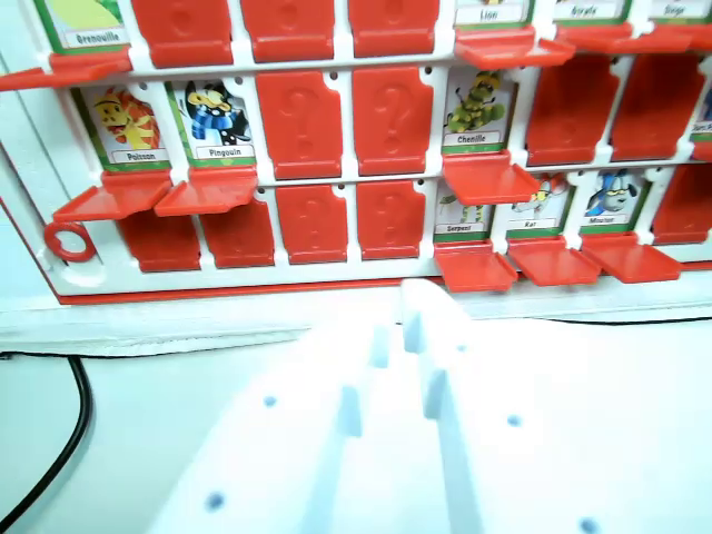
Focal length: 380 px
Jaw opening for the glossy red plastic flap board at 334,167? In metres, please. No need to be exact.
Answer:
0.03 m
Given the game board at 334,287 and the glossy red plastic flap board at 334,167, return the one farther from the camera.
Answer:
The game board
